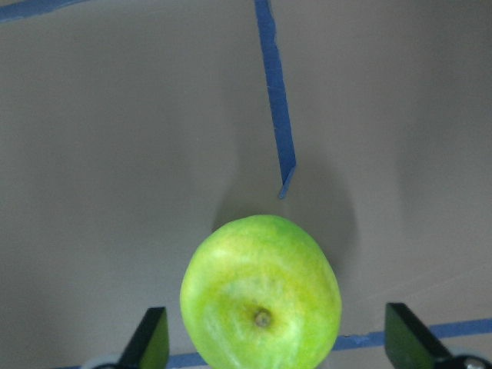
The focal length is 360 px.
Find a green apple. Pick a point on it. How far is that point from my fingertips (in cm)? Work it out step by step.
Where the fingertips would meet: at (273, 313), depth ≈ 16.0 cm
Green apple: at (262, 301), depth ≈ 16.1 cm
Ahead = object depth − fingertip depth = 16.1 − 16.0 = 0.1 cm
Right of the fingertips ≈ -0.5 cm
Down from the fingertips ≈ -0.5 cm
Distance = √(ahead² + right² + down²) = √(0.1² + (-0.5)² + (-0.5)²) = 0.7 cm
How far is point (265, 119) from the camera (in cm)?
21.0
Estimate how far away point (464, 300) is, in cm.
21.7
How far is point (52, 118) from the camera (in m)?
0.222
